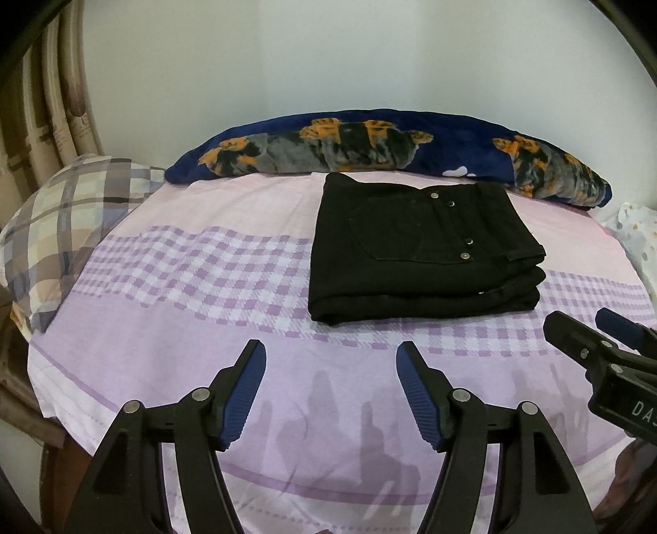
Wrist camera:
Estimate depth: the bed located at (205,369). Measure in cm.
19.3 cm
How far do you reckon the blue blanket located at (369,139) is from the bed located at (205,369)? Measure in cm.
42.3 cm
Let me know the depth of the blue blanket located at (369,139). Measure in cm.
39.5 cm
What is the distance between the spot at pixel (359,225) and the spot at pixel (311,229), measured point to point? Measure in cm.
7.6 cm
From where this photo was taken, how far away is the spot at pixel (429,277)? Measure in cm.
21.7 cm
